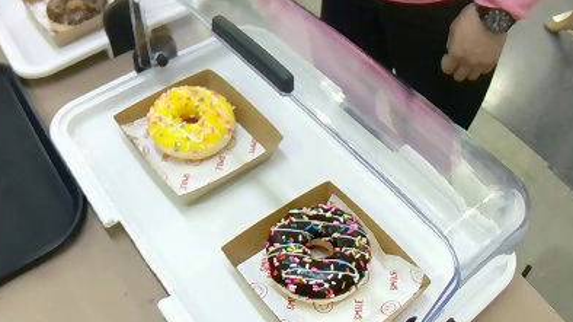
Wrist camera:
If the camera had to face the yellow donut squarely, which way would it rotate, right or left? -> left
Say the yellow donut is blown rightward. Does it drift toward the edge or the middle of the image? -> the middle
